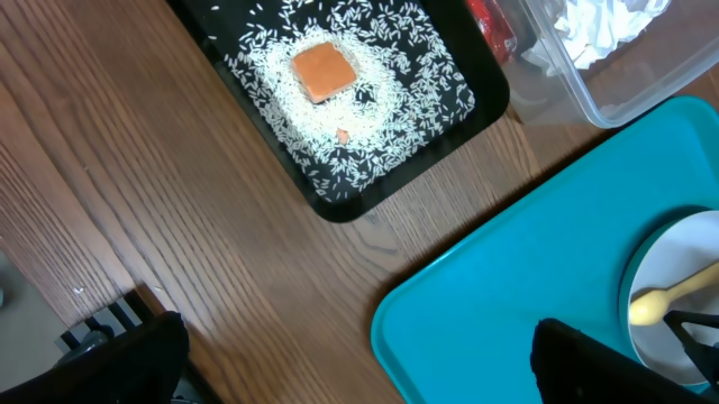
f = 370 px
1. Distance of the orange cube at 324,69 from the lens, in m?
Roughly 0.281m.
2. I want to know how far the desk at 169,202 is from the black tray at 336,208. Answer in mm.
Roughly 137mm.
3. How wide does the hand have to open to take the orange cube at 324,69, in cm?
Roughly 3.9cm.
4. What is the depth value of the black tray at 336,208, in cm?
Roughly 31.7cm.
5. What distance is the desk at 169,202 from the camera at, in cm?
Roughly 29.7cm.
